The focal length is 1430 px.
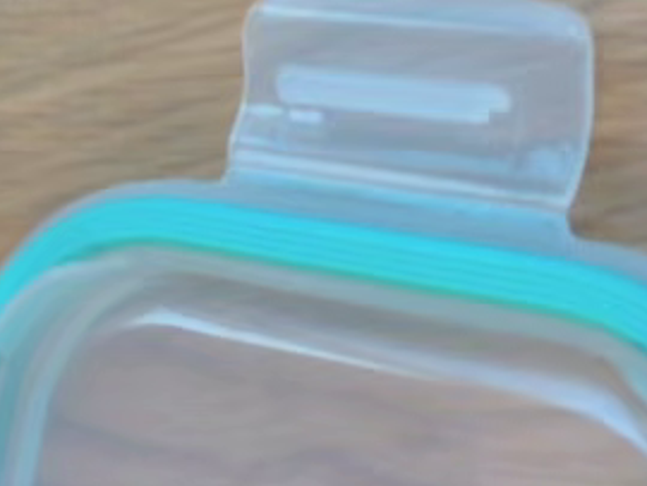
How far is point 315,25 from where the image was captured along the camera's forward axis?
0.606 ft

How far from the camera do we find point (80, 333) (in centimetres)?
20.4

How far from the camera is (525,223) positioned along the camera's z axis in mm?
167

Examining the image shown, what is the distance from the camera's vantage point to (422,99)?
0.573ft

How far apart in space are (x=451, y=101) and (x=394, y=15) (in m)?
0.014

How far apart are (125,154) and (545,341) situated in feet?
0.231

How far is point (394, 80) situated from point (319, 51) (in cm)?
1.2

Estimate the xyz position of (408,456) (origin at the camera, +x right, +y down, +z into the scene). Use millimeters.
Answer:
(10, 26, 176)

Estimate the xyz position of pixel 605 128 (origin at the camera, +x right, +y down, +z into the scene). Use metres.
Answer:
(0.033, -0.014, 0.167)

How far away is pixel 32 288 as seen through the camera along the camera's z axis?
8.05 inches

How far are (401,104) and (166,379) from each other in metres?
0.051

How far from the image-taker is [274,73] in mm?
188

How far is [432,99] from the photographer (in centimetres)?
17.4

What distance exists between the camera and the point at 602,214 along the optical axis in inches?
6.53

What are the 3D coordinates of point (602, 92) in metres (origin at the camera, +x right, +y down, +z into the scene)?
(0.033, -0.018, 0.167)

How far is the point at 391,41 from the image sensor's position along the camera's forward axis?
7.00 inches

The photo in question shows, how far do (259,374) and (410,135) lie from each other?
0.038 metres
